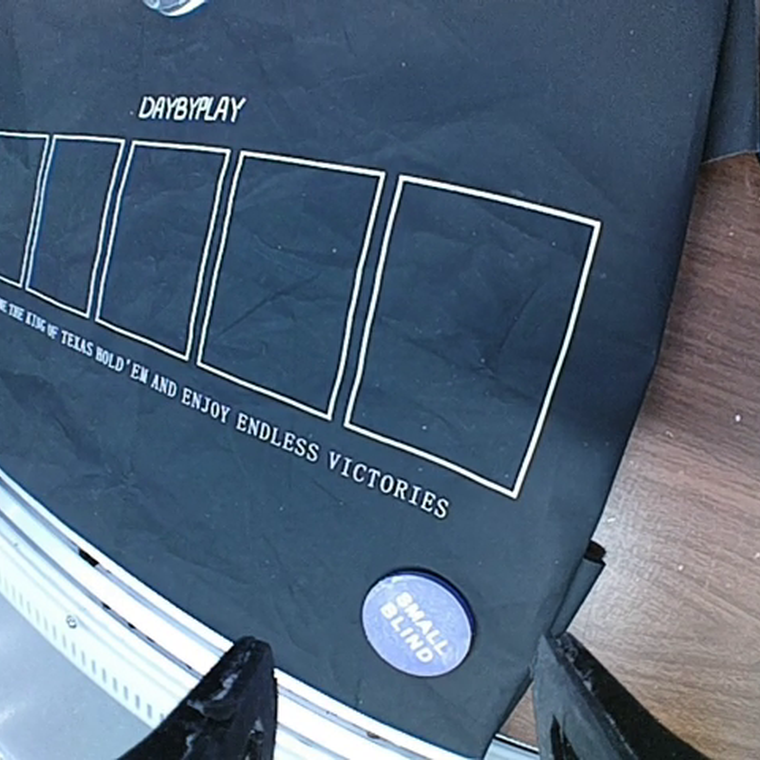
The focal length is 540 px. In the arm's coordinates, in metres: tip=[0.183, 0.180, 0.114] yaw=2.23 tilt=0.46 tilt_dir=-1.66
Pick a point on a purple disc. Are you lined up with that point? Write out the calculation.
Purple disc: at (417, 621)
Spot straight below the gripper: (498, 504)
Offset right in the picture ≈ -0.031 m
Offset up in the picture ≈ -0.053 m
Picture right, in the arm's axes = (cos(yaw), sin(yaw)) = (cos(2.23), sin(2.23)) = (-0.612, 0.790)
Picture up, in the arm's axes = (-sin(yaw), cos(yaw)) = (-0.790, -0.612)
Move = offset right × picture right + offset up × picture up = -0.031 × (-0.612, 0.790) + (-0.053) × (-0.790, -0.612) = (0.061, 0.008) m
Goal = tip + move = (0.183, 0.180) + (0.061, 0.008) = (0.244, 0.188) m
Distance to move = √(0.061² + 0.008²) = 0.062 m
Lined up (within 0.02 m)? 0.062 ≥ 0.02, so no
